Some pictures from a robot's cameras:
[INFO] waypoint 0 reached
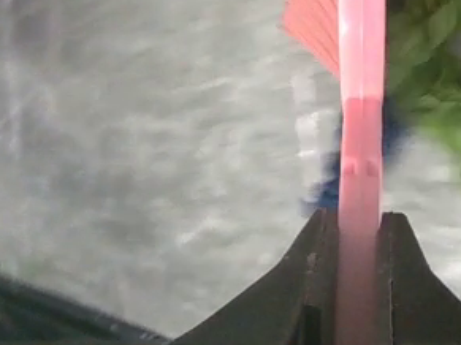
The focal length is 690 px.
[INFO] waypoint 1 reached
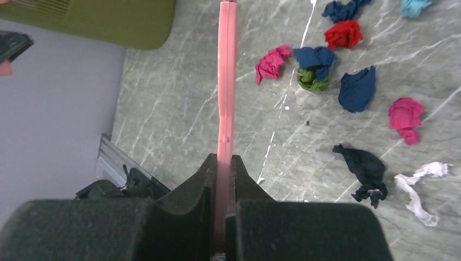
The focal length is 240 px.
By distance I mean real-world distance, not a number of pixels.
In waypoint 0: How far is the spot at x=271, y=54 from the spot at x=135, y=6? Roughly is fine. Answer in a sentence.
It comes to 7 centimeters.
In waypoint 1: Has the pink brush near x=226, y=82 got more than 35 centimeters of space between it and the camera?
nope
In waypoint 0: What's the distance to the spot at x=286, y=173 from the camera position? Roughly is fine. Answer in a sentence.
It's about 32 centimeters away.
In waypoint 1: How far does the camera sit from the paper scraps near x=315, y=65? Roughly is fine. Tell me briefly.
32 centimeters or so.
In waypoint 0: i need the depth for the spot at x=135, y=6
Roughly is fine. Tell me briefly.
31 centimeters from the camera.
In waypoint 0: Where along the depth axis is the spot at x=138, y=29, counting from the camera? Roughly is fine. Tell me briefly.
Somewhere near 32 centimeters.
